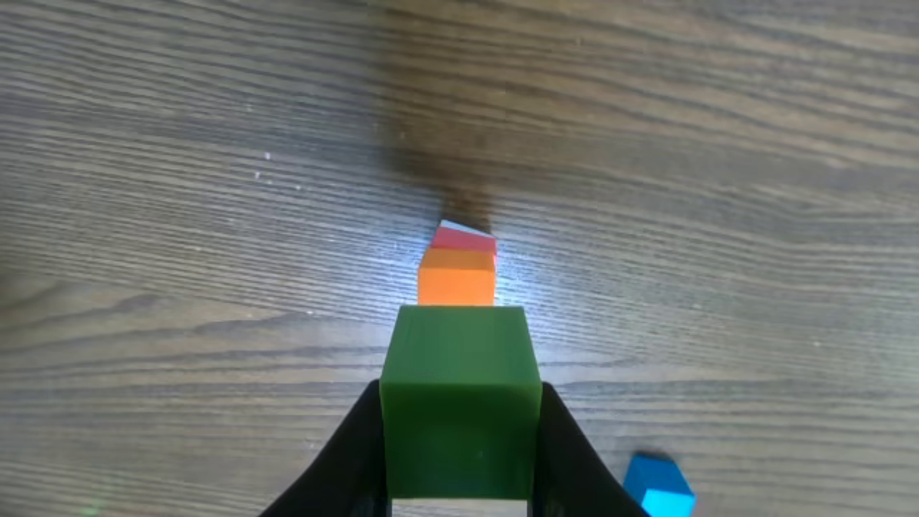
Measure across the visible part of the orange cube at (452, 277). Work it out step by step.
True size ≈ 2.7 cm
Edges: (418, 277), (494, 277)
Size in the image = 494 - 418 = 76 px
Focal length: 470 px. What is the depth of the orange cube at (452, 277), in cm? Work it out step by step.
Depth = focal length · true size / size in the image = 470 · 2.7 / 76 = 16.7 cm
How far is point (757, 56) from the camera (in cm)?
20.5
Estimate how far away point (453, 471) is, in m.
0.080
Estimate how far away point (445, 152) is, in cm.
22.0
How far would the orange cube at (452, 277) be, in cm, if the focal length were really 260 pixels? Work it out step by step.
Depth = focal length · true size / size in the image = 260 · 2.7 / 76 = 9.2 cm
